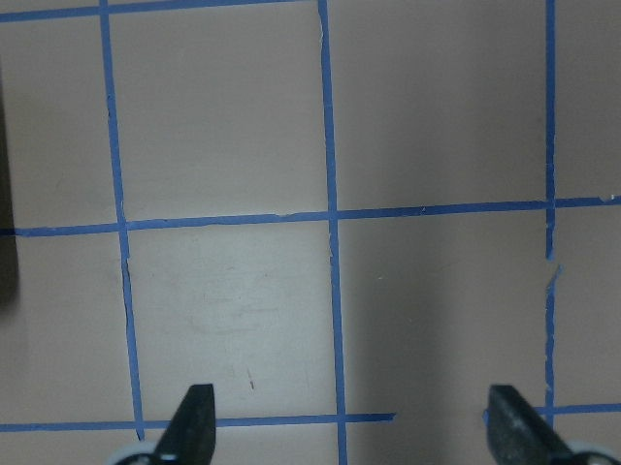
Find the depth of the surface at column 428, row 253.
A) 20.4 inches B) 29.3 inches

A

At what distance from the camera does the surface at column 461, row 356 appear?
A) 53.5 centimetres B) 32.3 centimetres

A

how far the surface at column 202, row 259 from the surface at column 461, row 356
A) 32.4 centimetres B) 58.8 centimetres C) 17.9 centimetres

A

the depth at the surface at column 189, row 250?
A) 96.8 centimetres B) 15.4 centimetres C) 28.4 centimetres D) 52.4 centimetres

D

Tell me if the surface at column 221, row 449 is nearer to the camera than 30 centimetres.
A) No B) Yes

A

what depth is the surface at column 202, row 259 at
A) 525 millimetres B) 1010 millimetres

A

